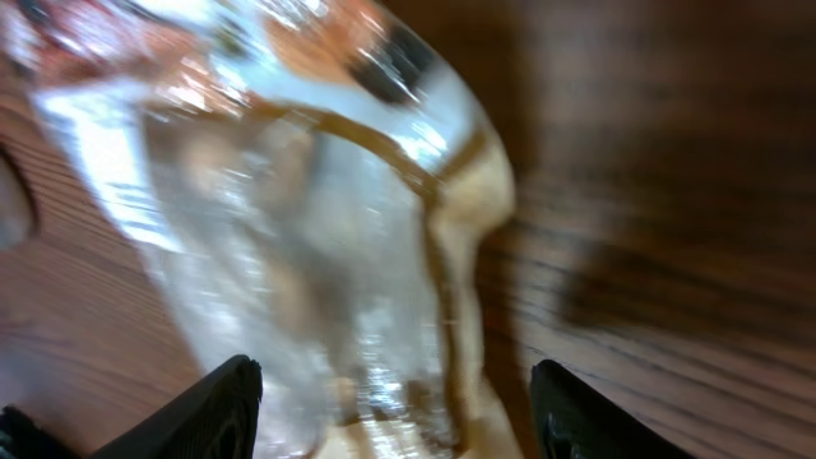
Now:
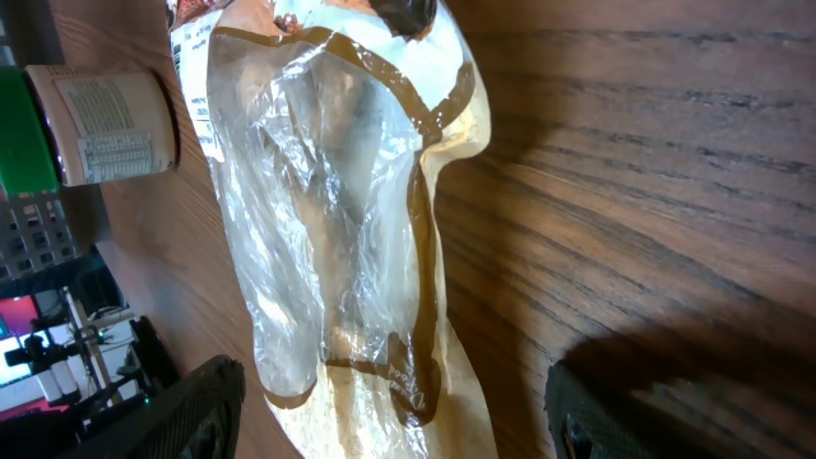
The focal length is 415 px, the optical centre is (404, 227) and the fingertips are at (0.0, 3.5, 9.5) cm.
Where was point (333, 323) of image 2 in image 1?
[339, 384]
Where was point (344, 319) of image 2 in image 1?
[351, 377]
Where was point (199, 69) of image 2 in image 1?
[117, 149]
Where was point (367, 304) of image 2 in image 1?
[376, 357]
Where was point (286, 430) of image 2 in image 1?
out of view
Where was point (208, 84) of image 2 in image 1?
[150, 172]
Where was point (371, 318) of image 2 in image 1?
[383, 369]
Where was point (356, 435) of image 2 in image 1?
out of view
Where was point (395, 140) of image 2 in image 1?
[391, 207]
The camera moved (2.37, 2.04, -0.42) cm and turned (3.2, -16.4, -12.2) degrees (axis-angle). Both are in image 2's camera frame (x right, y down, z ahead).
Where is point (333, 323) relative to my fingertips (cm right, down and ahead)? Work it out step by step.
Same point in image 1: (339, 384)
Lens distortion: small
With the camera's turn undone = (339, 384) rotated by (-3.2, 16.4, 12.2) degrees = (423, 404)
Disparity in x = 423 - 333 = 90 px
Pixels from centre = 423 - 404 = 19 px
Depth = (focal length · move right - pixels from centre · move ahead) / disparity = (415 · 2.37 - 19 · (-0.42)) / 90 = (983.55 - (-7.98)) / 90 = 991.53 / 90 = 11.0 cm
Right of the camera = (x - centre x) · depth / focal length = (333 - 404) · 11.0 / 415 = -1.9 cm
Down from the camera = (y - centre y) · depth / focal length = (323 - 227) · 11.0 / 415 = 2.5 cm
From the fingertips = (right, down, depth) - fingertips = (-1.9, 2.5, 11.0) - (0.0, 3.5, 9.5) = (-1.9, -1.0, 1.5) cm
If I closed now, would that point be between the fingertips? no
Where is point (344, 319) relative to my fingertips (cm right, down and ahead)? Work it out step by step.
Same point in image 1: (351, 377)
Lens distortion: small
With the camera's turn undone = (351, 377) rotated by (-3.2, 16.4, 12.2) degrees = (436, 400)
Disparity in x = 436 - 344 = 92 px
Pixels from centre = 436 - 404 = 32 px
Depth = (focal length · move right - pixels from centre · move ahead) / disparity = (415 · 2.37 - 32 · (-0.42)) / 92 = (983.55 - (-13.44)) / 92 = 996.99 / 92 = 10.8 cm
Right of the camera = (x - centre x) · depth / focal length = (344 - 404) · 10.8 / 415 = -1.6 cm
Down from the camera = (y - centre y) · depth / focal length = (319 - 227) · 10.8 / 415 = 2.4 cm
From the fingertips = (right, down, depth) - fingertips = (-1.6, 2.4, 10.8) - (0.0, 3.5, 9.5) = (-1.6, -1.1, 1.3) cm
If I closed now, would that point be between the fingertips? no
